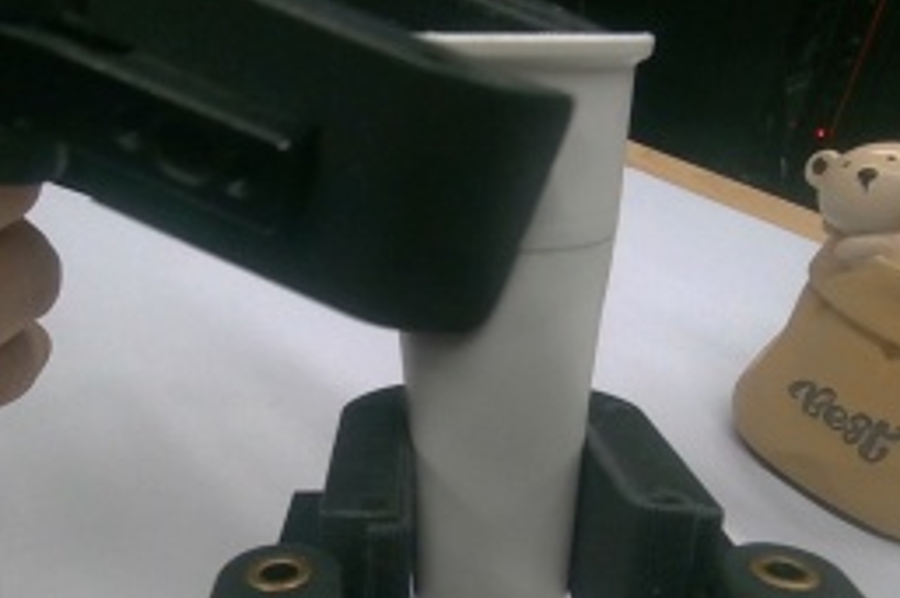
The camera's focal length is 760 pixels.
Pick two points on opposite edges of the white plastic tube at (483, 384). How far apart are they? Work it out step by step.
Physical span ≈ 2.0 cm
Edge pixels: (408, 378), (589, 393)
Span in pixels = √((589 − 408)² + (393 − 378)²) = 182 px
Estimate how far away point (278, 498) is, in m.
0.22
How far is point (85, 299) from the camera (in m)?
0.30
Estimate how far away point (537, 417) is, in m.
0.08
